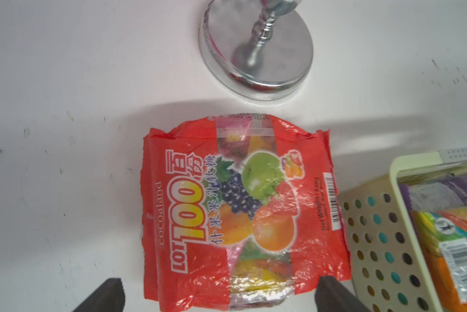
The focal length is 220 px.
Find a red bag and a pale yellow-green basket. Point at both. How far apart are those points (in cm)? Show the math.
Red bag: pixel (242, 240), depth ≈ 16.8 cm
Pale yellow-green basket: pixel (393, 286), depth ≈ 18.6 cm
Difference in the image plane ≈ 13.5 cm
Depth difference = 18.6 - 16.8 = 1.8 cm
Distance = sqrt(difference in the image plane^2 + depth difference^2) = sqrt(13.5^2 + 1.8^2) = 13.6 cm
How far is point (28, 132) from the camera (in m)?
0.212
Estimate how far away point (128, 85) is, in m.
0.249
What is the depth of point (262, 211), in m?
0.176
